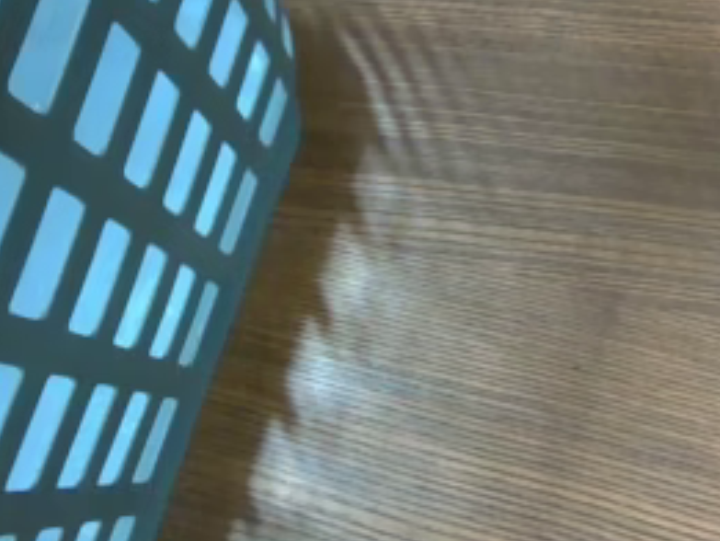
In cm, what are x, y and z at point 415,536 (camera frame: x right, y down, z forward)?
(1.9, 8.8, 29.3)

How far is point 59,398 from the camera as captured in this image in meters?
0.210

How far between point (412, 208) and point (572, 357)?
7.8 centimetres

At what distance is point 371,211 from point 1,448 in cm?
16.8

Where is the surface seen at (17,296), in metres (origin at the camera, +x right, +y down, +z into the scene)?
(-0.070, 0.006, 0.190)

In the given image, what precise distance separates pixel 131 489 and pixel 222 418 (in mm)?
61

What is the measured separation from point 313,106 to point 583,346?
137mm

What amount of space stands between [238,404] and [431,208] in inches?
3.86

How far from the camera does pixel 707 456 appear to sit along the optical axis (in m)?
0.273

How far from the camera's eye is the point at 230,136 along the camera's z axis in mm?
263

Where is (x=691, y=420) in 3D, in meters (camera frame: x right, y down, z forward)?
(0.106, 0.048, 0.278)

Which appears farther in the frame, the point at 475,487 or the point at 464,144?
the point at 464,144

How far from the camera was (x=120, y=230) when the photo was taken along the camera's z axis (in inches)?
8.58

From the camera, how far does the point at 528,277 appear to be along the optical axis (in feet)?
0.999

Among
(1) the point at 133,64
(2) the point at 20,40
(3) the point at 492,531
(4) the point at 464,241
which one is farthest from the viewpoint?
(4) the point at 464,241

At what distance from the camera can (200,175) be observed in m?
0.251

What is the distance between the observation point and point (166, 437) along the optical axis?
28.3 cm

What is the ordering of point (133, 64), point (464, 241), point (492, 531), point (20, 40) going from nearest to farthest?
point (20, 40) < point (133, 64) < point (492, 531) < point (464, 241)

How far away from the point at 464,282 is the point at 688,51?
0.373 ft

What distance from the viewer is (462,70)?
331 millimetres

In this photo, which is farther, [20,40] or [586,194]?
[586,194]

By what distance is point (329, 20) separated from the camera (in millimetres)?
353

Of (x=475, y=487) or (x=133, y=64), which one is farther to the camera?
(x=475, y=487)
